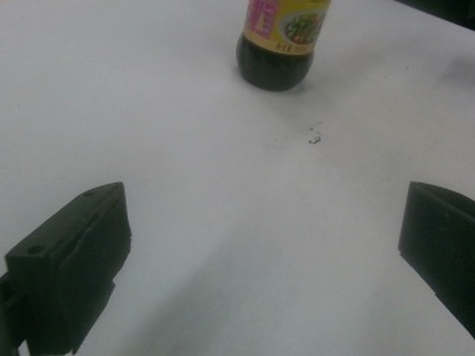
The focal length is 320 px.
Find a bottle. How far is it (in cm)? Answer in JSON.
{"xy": [284, 21], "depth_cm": 23.0}
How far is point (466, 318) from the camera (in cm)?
7.1
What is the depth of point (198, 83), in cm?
26.7
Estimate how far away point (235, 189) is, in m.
0.196
